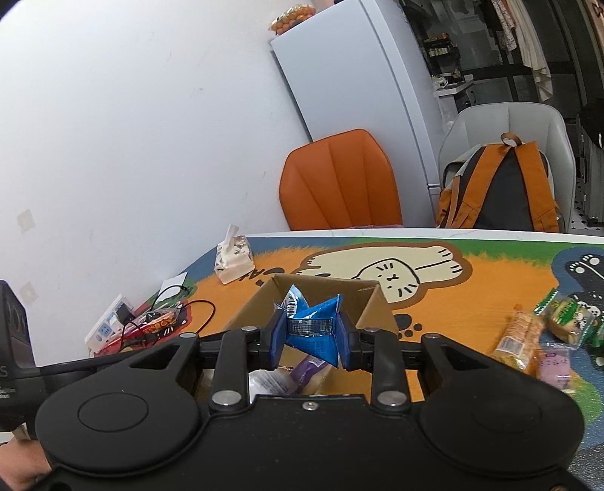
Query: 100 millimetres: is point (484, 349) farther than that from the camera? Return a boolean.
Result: True
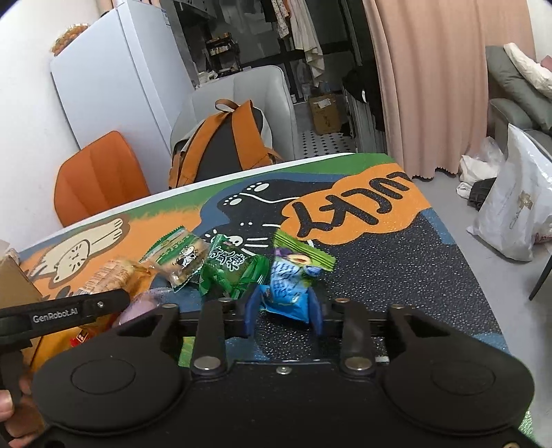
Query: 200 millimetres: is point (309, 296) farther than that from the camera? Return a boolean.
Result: False
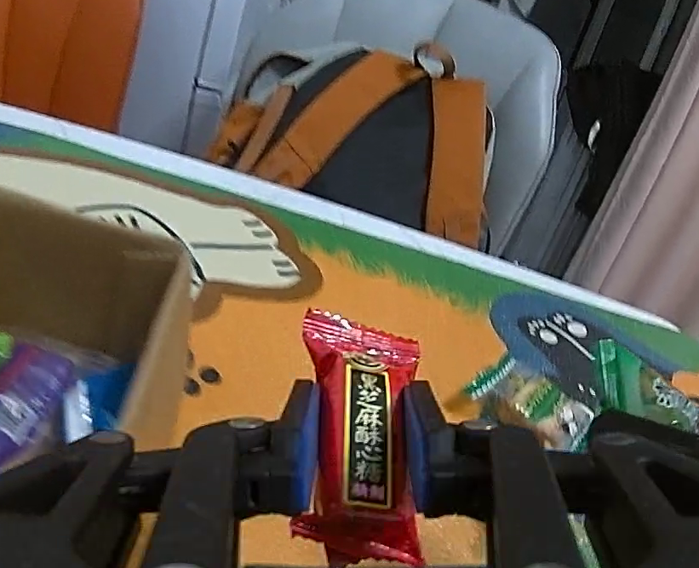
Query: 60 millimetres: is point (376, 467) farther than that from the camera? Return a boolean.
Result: True
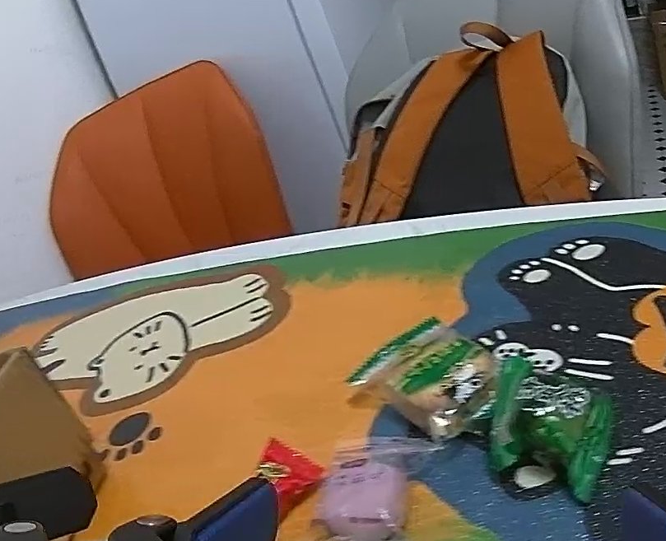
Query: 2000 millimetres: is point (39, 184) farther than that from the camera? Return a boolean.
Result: False
